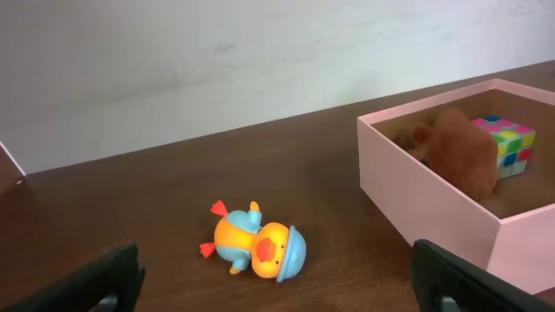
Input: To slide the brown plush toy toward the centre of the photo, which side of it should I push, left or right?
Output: Right
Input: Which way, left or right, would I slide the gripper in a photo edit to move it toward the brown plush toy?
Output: Right
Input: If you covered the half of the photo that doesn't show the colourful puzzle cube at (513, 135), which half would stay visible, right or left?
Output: Right
